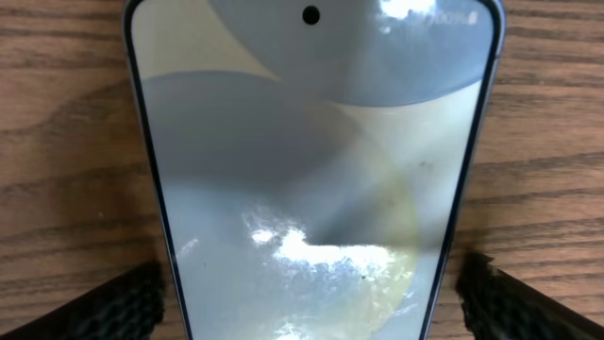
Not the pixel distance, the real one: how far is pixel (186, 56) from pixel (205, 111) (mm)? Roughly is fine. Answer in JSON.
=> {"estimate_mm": 13}
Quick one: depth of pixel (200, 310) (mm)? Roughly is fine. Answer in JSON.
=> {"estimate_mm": 98}
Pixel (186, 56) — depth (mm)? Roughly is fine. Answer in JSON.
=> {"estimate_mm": 67}
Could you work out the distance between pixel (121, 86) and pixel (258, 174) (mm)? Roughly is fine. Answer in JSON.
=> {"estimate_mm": 39}
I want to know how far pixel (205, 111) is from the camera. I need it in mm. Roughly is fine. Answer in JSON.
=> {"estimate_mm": 72}
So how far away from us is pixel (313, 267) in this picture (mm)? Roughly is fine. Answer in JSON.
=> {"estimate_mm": 89}
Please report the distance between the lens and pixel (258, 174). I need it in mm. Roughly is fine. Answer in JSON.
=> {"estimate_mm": 78}
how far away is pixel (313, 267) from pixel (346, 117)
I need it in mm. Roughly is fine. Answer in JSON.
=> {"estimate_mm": 45}
